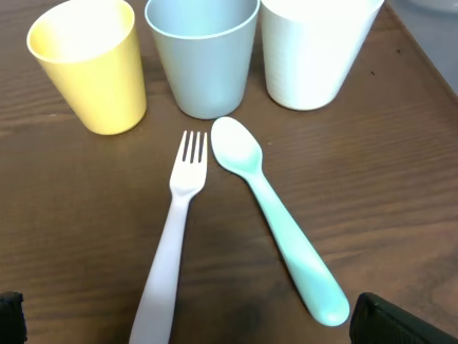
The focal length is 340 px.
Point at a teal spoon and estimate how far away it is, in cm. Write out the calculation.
Location: (237, 151)
Edge pixels: (218, 119), (341, 322)
Apparent size = sqrt((341 - 218)^2 + (322 - 119)^2) = 237 px
Actual size ≈ 16.4 cm
Distance from the camera = focal length * actual size / apparent size = 340 * 16.4 / 237 = 23.5 cm
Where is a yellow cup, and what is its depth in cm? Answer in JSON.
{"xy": [82, 40], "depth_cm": 26.7}
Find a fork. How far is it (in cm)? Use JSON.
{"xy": [151, 330], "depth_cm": 19.5}
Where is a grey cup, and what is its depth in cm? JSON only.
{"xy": [214, 72], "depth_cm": 23.6}
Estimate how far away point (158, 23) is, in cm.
24.9
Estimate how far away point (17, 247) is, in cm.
24.2
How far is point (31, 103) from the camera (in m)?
0.325
